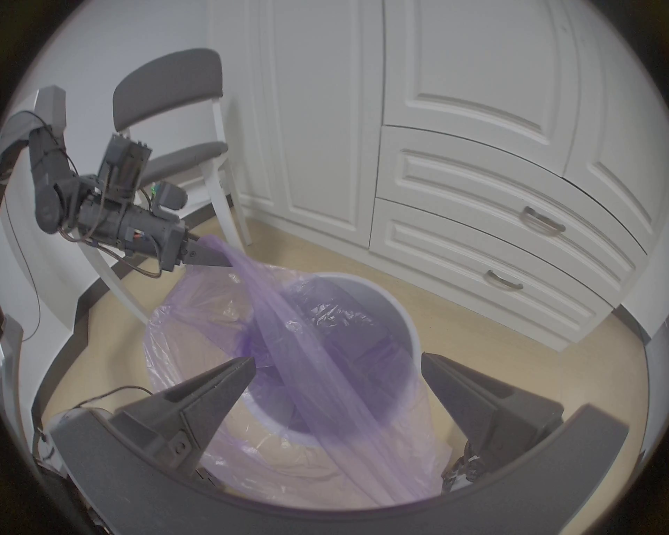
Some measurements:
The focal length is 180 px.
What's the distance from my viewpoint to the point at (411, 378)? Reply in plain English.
Maybe 168 mm.
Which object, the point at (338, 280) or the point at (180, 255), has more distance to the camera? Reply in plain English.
I'd go with the point at (338, 280).
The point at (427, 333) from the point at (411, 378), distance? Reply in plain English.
About 337 mm apart.
